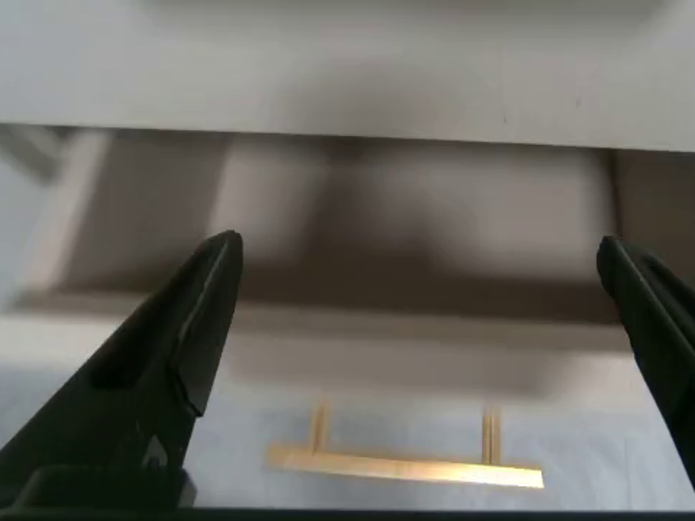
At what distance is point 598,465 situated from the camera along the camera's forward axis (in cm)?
61.8

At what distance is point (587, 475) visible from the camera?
0.616 metres

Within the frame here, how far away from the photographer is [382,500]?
2.110 ft

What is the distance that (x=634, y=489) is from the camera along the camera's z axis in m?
0.603

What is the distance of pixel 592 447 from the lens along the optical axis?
626 mm

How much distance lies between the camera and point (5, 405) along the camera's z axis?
29.90 inches

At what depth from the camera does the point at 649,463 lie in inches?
24.00

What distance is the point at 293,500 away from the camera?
657mm
